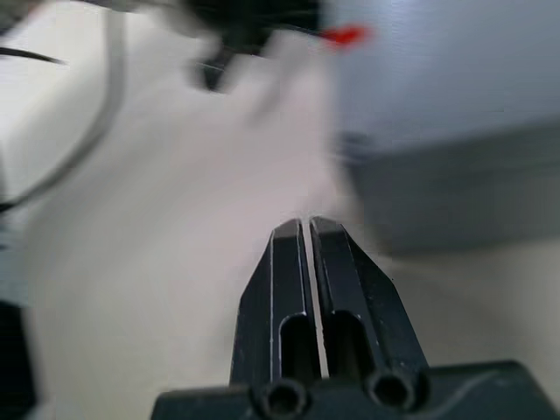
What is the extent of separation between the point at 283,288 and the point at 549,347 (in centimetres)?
7.9

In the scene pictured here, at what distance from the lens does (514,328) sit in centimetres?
9.6

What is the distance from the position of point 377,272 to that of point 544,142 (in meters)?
0.041

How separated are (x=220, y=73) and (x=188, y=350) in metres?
0.105

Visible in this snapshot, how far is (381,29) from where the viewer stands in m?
0.081

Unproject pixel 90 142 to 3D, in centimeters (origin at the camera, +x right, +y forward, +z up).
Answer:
(-12.3, 21.8, 4.2)

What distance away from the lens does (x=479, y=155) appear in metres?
0.067

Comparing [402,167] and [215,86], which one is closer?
[402,167]

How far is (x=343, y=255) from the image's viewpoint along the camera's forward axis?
0.079 metres

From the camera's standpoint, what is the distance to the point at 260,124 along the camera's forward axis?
174 millimetres

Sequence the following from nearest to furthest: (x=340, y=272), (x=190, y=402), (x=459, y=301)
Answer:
(x=190, y=402) → (x=340, y=272) → (x=459, y=301)

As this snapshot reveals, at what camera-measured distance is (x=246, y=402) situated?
52 mm

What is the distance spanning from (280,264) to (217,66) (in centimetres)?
9.0

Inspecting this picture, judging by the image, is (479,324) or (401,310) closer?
(401,310)

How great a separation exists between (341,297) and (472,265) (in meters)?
0.062

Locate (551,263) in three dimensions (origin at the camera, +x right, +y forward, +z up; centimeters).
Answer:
(8.2, 10.2, -1.7)

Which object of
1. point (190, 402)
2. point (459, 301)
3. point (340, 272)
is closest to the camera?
point (190, 402)

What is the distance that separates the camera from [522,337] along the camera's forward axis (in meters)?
0.095

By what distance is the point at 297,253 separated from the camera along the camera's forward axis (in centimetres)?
8.1

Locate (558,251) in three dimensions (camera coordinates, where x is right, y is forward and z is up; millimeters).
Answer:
(85, 103, -13)

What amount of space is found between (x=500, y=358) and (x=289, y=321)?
0.069m

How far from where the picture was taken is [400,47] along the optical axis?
0.250 feet

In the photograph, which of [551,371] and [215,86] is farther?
[215,86]
